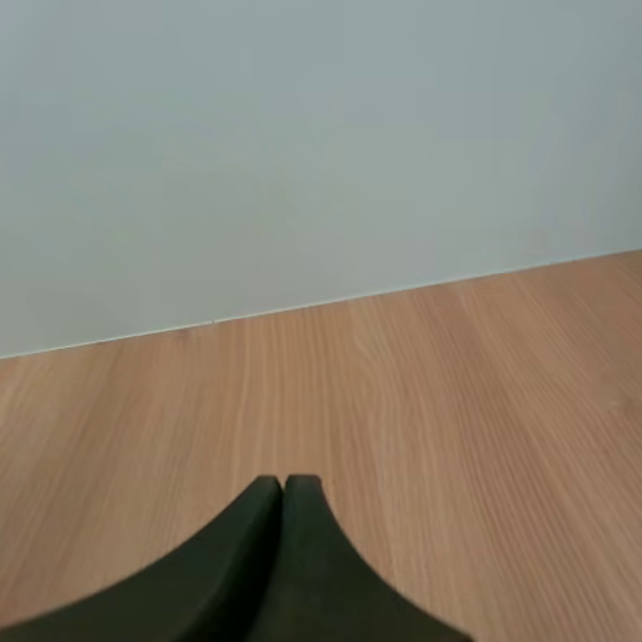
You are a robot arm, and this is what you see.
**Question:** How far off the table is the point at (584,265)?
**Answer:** approximately 0.0 cm

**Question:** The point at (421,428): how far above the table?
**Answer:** approximately 0.0 cm

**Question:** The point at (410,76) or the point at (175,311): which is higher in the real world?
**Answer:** the point at (410,76)

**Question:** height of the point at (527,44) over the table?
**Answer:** approximately 16.1 cm

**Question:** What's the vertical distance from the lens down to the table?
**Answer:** approximately 22.0 cm

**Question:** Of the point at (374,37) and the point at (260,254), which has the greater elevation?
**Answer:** the point at (374,37)

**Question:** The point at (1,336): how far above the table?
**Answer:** approximately 2.0 cm

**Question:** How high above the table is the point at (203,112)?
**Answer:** approximately 15.4 cm

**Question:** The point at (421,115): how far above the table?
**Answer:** approximately 12.9 cm

